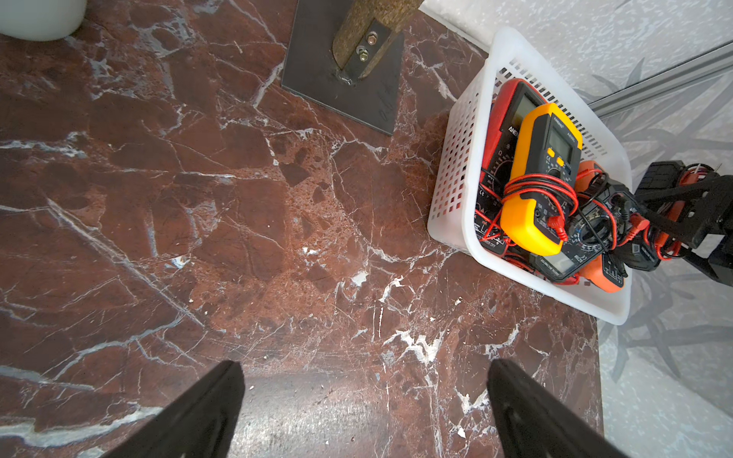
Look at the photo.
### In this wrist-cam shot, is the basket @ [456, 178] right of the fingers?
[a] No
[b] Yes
b

